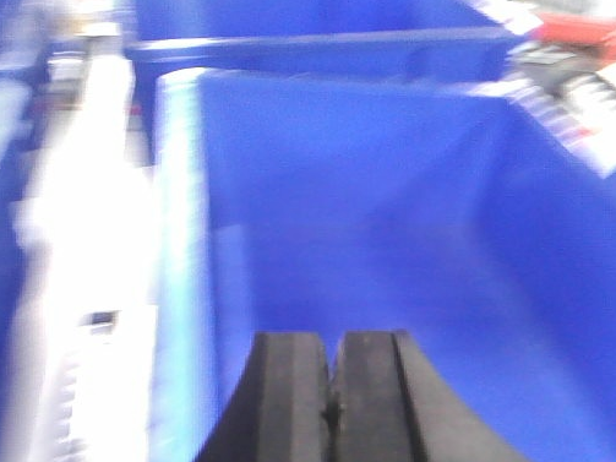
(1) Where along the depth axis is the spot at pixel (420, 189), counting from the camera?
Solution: 64.7 cm
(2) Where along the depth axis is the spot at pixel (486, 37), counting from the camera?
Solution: 67.6 cm
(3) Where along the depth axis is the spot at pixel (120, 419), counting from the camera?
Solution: 43.7 cm
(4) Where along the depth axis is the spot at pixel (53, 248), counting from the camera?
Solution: 55.9 cm
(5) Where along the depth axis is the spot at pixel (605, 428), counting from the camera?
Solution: 46.6 cm
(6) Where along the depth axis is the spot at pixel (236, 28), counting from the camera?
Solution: 88.6 cm
